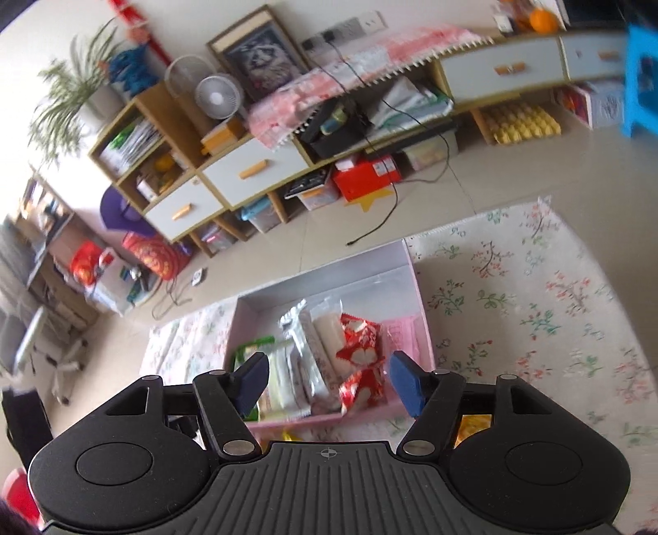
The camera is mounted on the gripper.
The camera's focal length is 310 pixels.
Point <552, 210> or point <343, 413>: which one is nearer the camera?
point <343, 413>
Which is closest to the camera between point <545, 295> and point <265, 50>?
point <545, 295>
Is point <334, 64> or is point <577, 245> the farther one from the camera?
point <334, 64>
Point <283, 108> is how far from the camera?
roughly 0.862 m
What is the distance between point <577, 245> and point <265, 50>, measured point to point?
roughly 1.140 m
